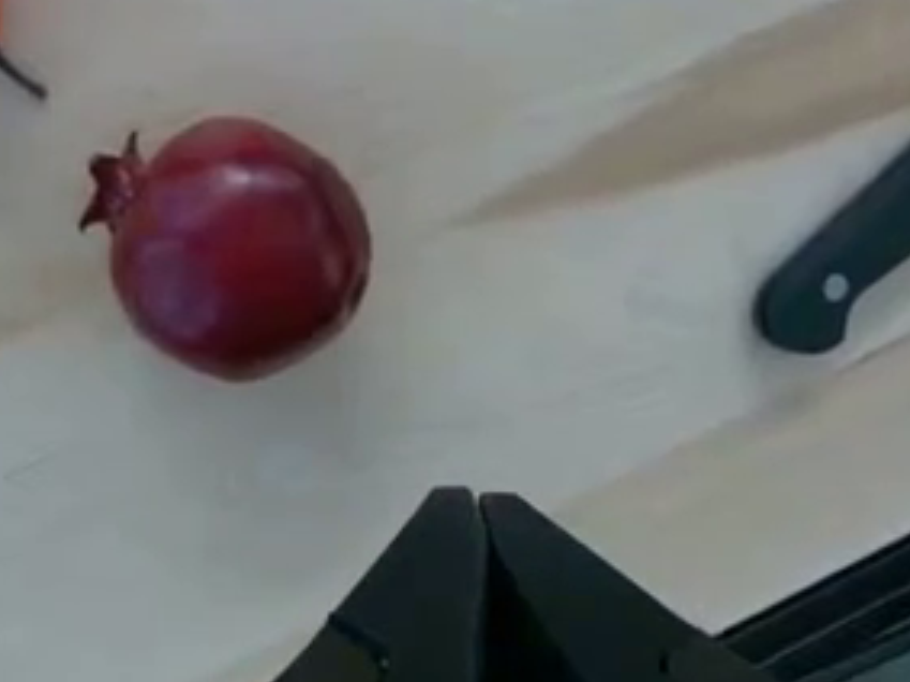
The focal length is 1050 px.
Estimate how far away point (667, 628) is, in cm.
7.1
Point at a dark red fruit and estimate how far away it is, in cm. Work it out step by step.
Pixel: (239, 252)
Endpoints: (180, 134), (294, 361)
Size in the image = sqrt((294 - 180)^2 + (361 - 134)^2) = 254 px
True size ≈ 4.5 cm
Distance from the camera = focal length * true size / size in the image = 1050 * 4.5 / 254 = 18.6 cm
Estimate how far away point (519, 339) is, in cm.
23.8
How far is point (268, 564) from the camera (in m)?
0.240
